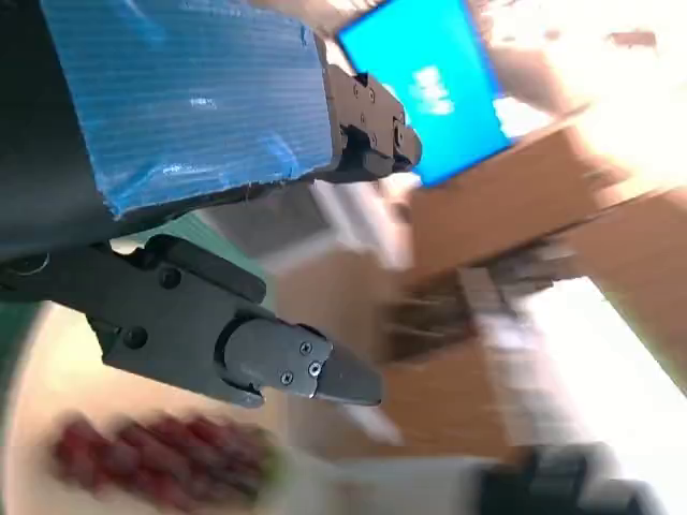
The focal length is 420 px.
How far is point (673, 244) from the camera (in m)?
2.41
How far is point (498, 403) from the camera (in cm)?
217.0
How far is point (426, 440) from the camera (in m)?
2.18
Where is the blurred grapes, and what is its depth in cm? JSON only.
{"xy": [162, 462], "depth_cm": 28.7}
